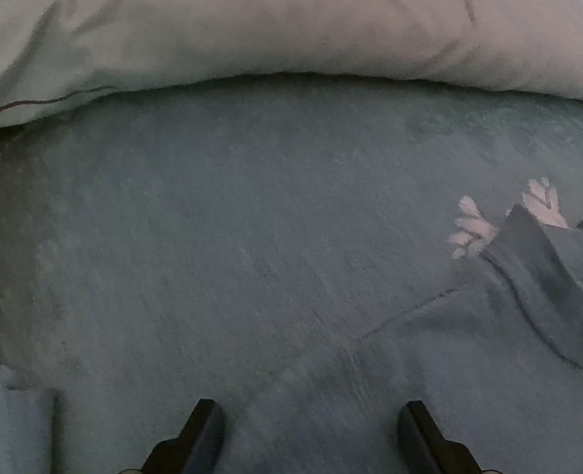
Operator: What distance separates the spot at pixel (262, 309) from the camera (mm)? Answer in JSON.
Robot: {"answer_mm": 134}
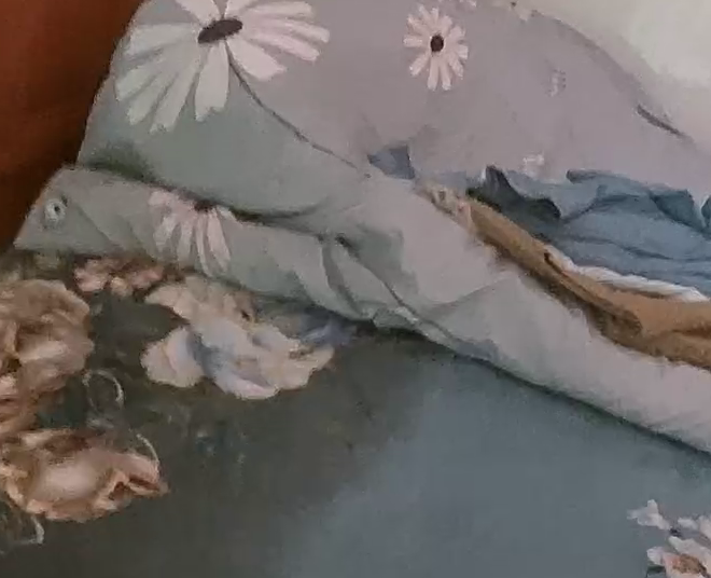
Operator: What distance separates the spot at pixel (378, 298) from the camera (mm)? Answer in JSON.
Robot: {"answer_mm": 561}
